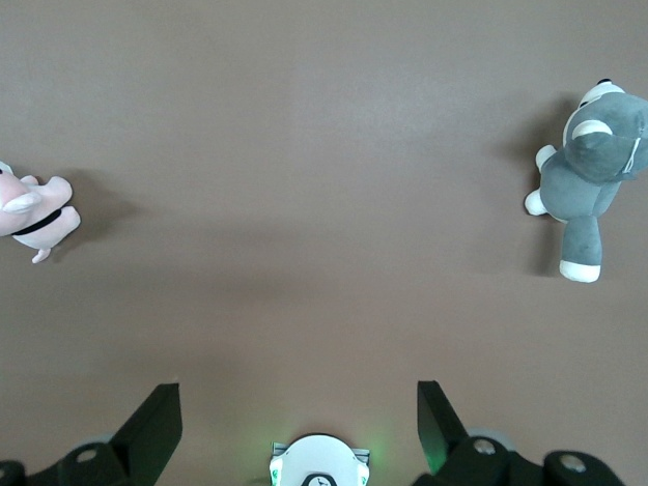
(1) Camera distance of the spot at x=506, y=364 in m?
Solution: 0.72 meters, roughly.
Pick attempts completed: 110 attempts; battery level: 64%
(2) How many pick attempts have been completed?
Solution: 110 pick attempts have been completed.
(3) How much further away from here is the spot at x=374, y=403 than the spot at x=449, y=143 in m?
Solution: Roughly 0.10 meters farther from the camera.
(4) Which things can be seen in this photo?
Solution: Two plush toys, black gripper fingers, a white device
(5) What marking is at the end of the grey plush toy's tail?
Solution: A white tip
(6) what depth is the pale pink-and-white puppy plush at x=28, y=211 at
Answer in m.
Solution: That's 0.57 meters.
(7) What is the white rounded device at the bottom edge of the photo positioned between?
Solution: Two black gripper fingers
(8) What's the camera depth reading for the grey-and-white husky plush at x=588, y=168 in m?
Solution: I'd estimate 0.53 meters.
